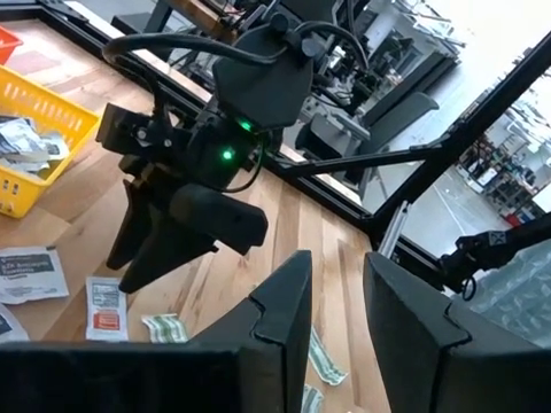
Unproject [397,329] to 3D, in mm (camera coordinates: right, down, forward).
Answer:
(26, 26, 76)

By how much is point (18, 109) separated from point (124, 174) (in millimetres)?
125

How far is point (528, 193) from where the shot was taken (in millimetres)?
4355

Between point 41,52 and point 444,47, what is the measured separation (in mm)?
4654

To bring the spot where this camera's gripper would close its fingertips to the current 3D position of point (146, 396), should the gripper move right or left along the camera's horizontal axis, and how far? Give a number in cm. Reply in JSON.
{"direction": "left", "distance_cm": 3.1}

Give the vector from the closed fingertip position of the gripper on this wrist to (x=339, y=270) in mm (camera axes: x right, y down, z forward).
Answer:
(90, 88, 514)

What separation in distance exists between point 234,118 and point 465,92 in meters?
4.827

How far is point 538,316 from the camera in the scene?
2.037 metres

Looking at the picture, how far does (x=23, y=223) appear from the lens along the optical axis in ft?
1.154

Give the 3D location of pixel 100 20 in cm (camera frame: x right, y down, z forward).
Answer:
(-35.1, -37.6, 77.6)

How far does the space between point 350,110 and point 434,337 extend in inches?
79.58

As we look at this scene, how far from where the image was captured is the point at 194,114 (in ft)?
2.330

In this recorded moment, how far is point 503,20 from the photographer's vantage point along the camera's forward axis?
12.903 feet

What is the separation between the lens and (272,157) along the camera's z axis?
0.742 m

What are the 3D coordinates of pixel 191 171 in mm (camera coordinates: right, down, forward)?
(-64, -27, 291)

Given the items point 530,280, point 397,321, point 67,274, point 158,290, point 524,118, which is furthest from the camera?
point 524,118

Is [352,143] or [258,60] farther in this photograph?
[352,143]

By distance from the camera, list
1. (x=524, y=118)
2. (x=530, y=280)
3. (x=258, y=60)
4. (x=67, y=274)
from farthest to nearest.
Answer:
(x=524, y=118) > (x=530, y=280) > (x=67, y=274) > (x=258, y=60)

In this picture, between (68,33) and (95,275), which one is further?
(68,33)

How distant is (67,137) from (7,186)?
0.131 m

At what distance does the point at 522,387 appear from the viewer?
3.9 centimetres

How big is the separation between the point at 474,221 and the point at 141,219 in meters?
5.074

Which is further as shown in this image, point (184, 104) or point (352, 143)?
point (352, 143)

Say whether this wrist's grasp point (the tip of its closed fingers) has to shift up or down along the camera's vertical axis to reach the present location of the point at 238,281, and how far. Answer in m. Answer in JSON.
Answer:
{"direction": "down", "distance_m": 0.071}

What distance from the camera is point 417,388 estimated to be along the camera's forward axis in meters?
0.067

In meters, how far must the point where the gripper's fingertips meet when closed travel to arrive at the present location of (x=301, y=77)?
0.185

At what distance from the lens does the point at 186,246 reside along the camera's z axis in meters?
0.298
